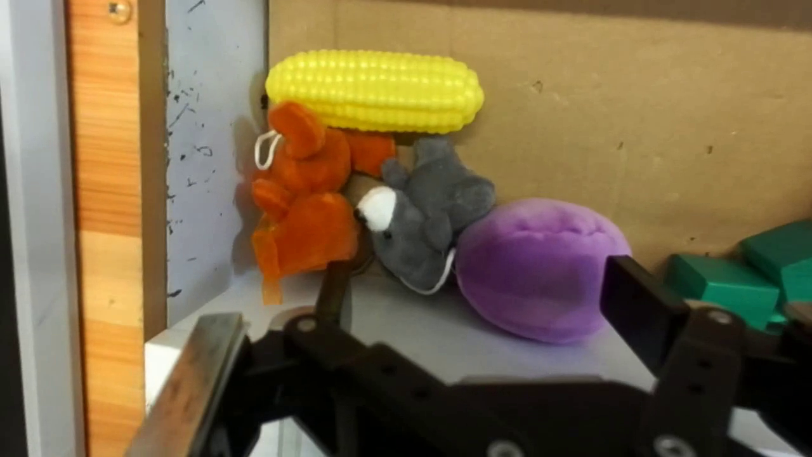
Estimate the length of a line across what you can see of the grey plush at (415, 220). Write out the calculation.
Physical size ≈ 6.0 cm
Endpoints: (385, 267), (458, 157)
Size in the image = √((458 - 385)² + (267 - 157)²) = 132 px
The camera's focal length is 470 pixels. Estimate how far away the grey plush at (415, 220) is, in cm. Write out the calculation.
Distance = focal length · physical size / size in the image = 470 · 6.0 / 132 = 21.4 cm
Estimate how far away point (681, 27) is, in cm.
20.2
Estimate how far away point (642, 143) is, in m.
0.21
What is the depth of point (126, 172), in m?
0.14
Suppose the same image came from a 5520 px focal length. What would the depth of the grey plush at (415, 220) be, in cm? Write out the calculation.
Distance = focal length · physical size / size in the image = 5520 · 6.0 / 132 = 250.9 cm
